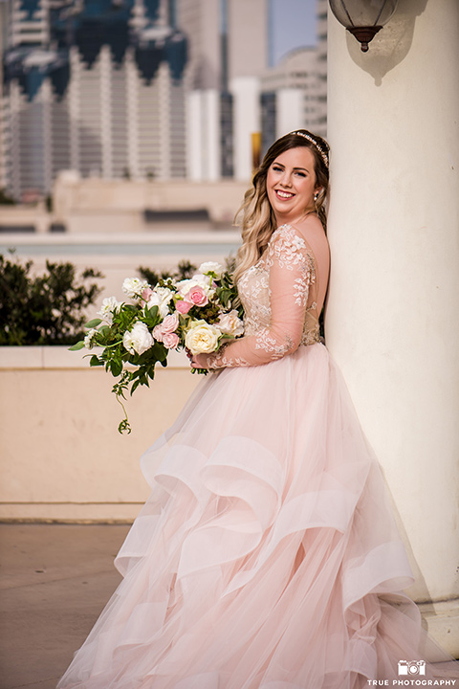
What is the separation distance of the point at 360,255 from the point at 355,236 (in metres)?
0.07

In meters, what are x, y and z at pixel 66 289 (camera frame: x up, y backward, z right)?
(0.38, -6.08, -1.14)

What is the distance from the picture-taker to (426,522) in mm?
3289

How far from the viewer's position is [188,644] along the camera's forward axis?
3.02 metres

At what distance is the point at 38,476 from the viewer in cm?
546

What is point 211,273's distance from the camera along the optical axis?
11.8ft

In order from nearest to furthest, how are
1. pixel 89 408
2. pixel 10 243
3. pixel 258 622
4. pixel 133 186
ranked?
pixel 258 622 → pixel 89 408 → pixel 10 243 → pixel 133 186

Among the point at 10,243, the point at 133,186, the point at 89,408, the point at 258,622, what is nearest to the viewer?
the point at 258,622

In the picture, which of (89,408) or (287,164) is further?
(89,408)

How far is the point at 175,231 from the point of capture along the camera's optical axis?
235 feet

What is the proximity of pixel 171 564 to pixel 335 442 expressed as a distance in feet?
2.45

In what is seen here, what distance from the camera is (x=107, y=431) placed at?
5418 mm

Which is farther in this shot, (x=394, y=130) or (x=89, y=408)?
(x=89, y=408)

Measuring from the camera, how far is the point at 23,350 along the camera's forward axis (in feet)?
17.7

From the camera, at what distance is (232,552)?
3068 mm

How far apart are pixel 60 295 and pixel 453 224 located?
136 inches

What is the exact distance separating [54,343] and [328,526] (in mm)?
3424

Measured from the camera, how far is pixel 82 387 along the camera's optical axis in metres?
5.41

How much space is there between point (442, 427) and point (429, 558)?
0.50m

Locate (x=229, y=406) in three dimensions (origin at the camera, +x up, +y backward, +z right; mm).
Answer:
(-234, -3314, -2)

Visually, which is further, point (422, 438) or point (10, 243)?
point (10, 243)

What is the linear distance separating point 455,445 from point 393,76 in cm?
140

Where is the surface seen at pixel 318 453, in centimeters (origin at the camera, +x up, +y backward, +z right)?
(-39, -311, 32)
